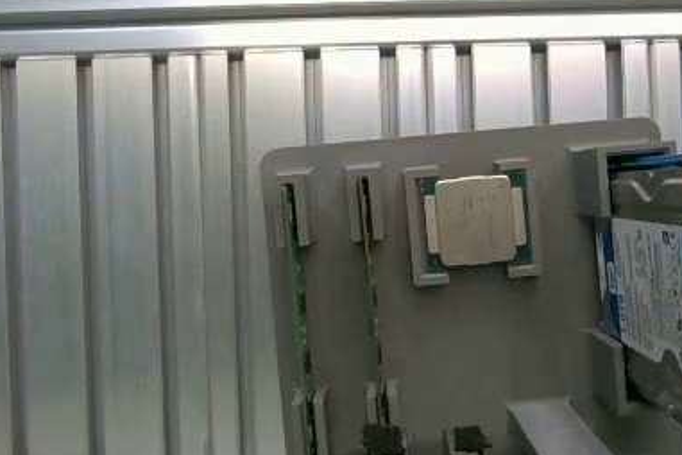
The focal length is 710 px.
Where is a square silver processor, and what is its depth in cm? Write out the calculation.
Position in the image: (473, 206)
Opposite edges: (472, 178), (479, 264)
Size in the image = √((479 − 472)² + (264 − 178)²) = 86 px
Physical size ≈ 4.3 cm
Depth = focal length × physical size / size in the image = 710 × 4.3 / 86 = 35.5 cm
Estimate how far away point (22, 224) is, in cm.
36.4
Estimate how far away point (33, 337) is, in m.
0.36
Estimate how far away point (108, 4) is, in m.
0.37
